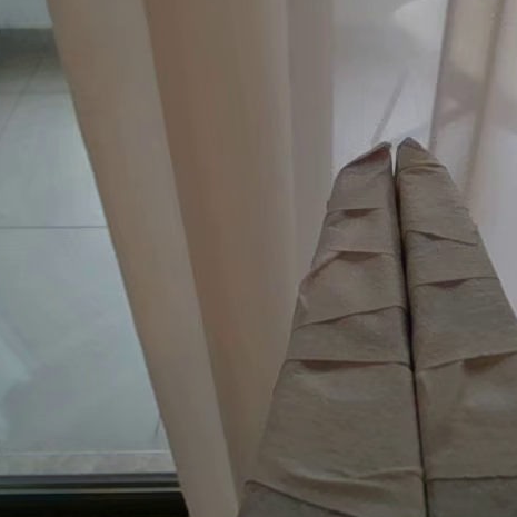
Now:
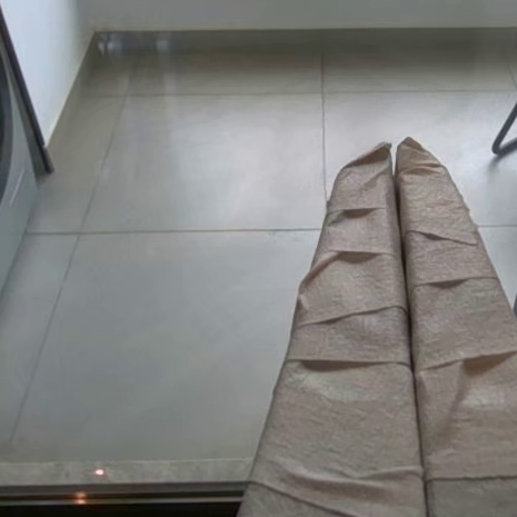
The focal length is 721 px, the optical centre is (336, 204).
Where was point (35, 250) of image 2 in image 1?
out of view
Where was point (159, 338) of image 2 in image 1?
[7, 336]
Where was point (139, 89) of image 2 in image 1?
[32, 87]
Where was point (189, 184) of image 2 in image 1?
[64, 182]
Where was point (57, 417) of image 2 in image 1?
out of view
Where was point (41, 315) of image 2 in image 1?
out of view
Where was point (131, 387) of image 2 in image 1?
out of view
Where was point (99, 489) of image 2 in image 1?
out of view
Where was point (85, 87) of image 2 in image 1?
out of view
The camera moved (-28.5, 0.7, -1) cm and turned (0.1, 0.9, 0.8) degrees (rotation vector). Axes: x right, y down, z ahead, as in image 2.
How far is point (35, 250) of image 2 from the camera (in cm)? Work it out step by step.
In image 1: out of view, so can't triangulate
Depth ≈ 138.3 cm
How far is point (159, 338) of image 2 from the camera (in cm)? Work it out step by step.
In image 1: (7, 336)
Lens distortion: small
With the camera's turn undone = (7, 336) rotated by (-0.1, -0.9, -0.8) degrees = (-5, 343)
Shift in x = -5 - 159 = -164 px
Pixels from centre = -5 - 336 = -341 px
Depth = (focal length × move right - pixels from centre × move ahead) / shift = (721 × (-28.5) - (-341) × (-1)) / (-164) = (-20548.5 - 341) / (-164) = -20889.5 / (-164) = 127.4 cm
